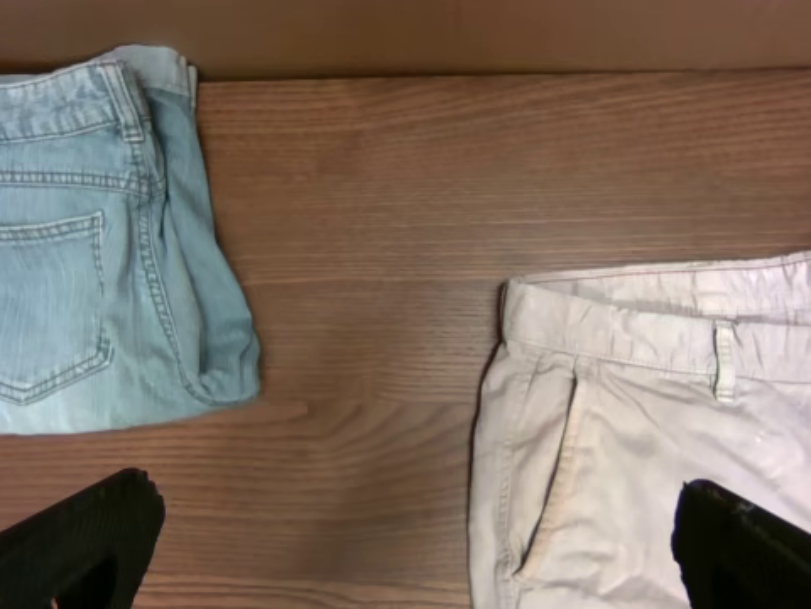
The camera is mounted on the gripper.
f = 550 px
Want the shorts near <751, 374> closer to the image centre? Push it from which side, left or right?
right
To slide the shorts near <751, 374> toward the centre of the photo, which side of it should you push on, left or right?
right
